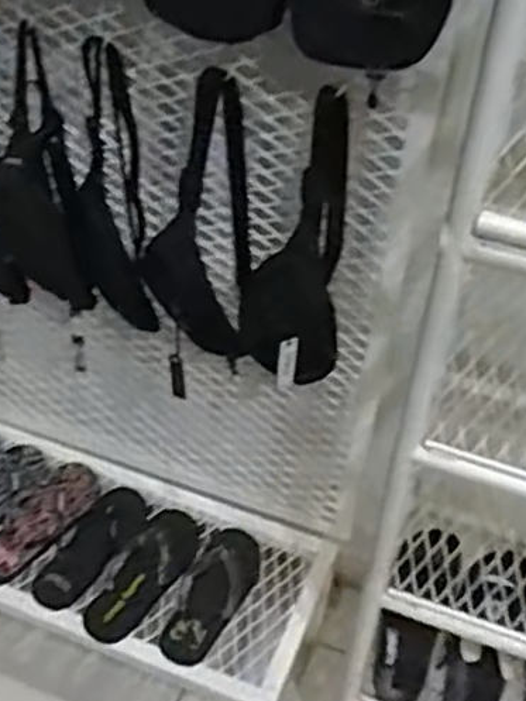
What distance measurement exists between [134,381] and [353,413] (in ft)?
1.26

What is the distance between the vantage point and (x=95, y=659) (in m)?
1.55

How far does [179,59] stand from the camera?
107.6 cm

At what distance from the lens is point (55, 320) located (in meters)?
1.39

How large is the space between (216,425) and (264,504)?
18.0 centimetres

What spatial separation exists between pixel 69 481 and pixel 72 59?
74.4cm

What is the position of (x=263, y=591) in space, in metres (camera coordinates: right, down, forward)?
(0.001, 0.395, 1.377)

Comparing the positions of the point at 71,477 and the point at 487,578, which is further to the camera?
the point at 71,477

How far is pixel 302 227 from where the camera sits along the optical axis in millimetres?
1066

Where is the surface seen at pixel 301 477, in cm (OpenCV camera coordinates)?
(6.4, 21.2, 139.2)

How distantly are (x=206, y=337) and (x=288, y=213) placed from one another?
9.30 inches

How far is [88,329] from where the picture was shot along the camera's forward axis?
1.37 m

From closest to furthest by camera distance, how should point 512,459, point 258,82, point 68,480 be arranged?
point 512,459 < point 258,82 < point 68,480

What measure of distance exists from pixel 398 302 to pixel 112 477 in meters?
0.67

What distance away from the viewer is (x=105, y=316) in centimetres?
135.0

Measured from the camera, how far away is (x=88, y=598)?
133.9 centimetres

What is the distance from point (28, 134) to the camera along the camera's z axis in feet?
3.91

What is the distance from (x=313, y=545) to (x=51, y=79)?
85.4cm

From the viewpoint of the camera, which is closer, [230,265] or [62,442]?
[230,265]

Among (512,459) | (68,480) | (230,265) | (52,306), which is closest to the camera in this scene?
(512,459)

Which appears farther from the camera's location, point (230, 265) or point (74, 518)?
point (74, 518)

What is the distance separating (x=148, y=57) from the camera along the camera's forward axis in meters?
1.10

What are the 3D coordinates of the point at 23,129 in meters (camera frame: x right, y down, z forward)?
(-0.340, -0.316, 1.189)
